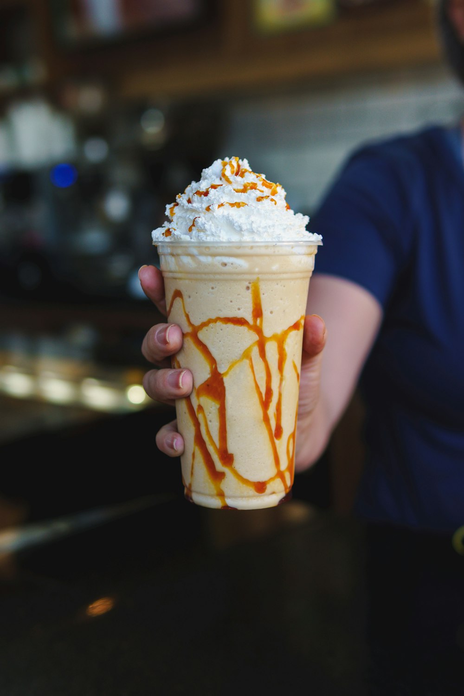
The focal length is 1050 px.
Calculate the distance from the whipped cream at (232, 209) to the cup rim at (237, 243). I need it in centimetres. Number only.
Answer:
2.5
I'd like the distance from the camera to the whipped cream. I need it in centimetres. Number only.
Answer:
60.6
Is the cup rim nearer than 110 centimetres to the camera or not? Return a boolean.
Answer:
True
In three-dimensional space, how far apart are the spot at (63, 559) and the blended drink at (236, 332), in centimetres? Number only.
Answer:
29.5
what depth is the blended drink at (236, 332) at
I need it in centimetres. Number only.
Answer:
60.8
